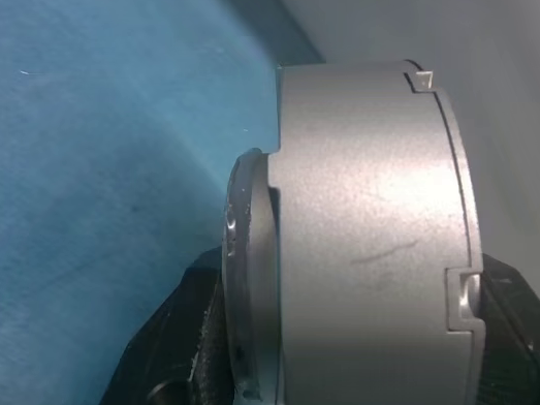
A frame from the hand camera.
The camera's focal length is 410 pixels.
[INFO] more distant: the spot at (396, 236) or the spot at (89, 23): the spot at (89, 23)
[INFO] more distant: the spot at (20, 30) or the spot at (232, 250): the spot at (20, 30)
[INFO] more distant: the spot at (115, 273) or the spot at (352, 392): the spot at (115, 273)
[INFO] the spot at (343, 94) z distance from camera: 0.078 m
[INFO] line length the spot at (232, 250) to the spot at (352, 392): 0.031 m
